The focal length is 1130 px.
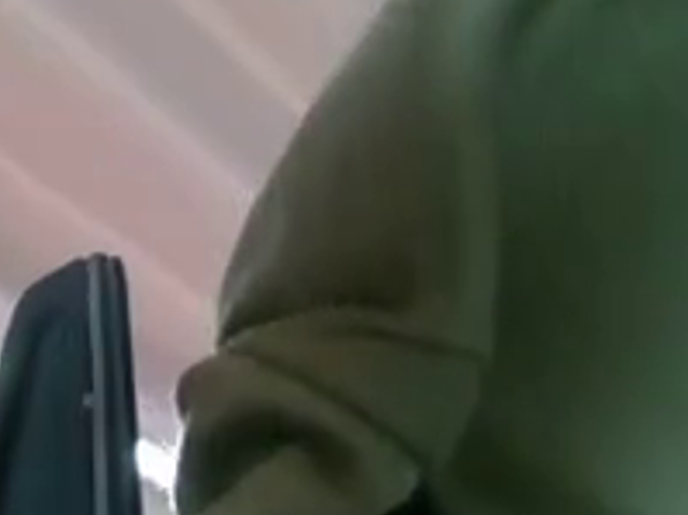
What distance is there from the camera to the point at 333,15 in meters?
0.858

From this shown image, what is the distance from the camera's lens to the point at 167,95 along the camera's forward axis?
0.774 metres

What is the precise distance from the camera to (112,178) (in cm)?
78.1

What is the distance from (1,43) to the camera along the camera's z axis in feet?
2.247

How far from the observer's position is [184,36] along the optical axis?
0.797 metres

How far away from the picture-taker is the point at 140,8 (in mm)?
763

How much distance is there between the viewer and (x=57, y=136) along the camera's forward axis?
2.440 ft
